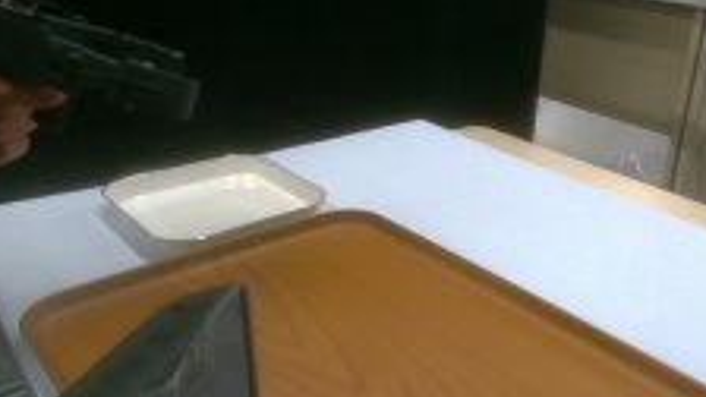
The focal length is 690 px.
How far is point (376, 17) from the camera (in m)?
1.294
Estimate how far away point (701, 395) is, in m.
0.380
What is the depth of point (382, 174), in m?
0.670
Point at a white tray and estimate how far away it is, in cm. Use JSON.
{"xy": [215, 200], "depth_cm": 61.1}
